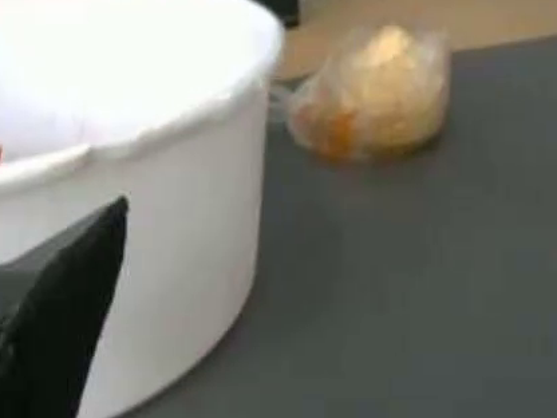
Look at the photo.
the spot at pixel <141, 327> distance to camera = 0.242 m
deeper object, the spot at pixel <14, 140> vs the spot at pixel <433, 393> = the spot at pixel <14, 140>
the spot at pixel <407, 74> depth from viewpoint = 0.396 m
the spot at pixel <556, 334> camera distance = 0.264 m
